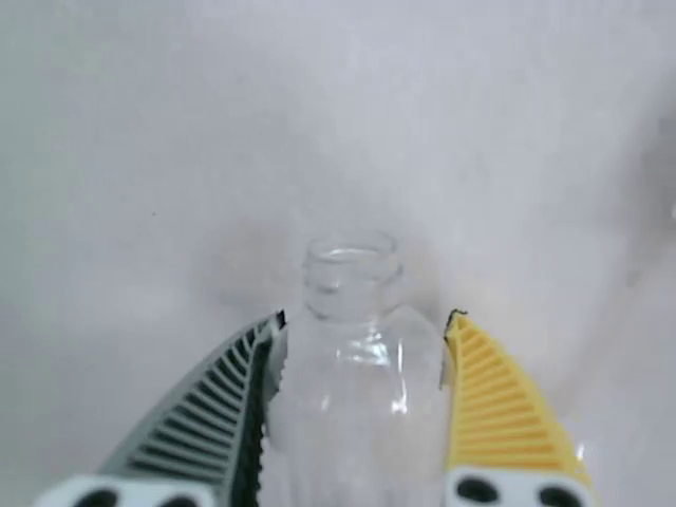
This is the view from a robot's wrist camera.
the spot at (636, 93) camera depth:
0.115m
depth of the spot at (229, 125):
0.121m
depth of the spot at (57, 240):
0.128m
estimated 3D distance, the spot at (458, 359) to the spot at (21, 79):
0.122m
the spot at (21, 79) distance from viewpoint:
0.115m
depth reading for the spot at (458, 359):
0.109m
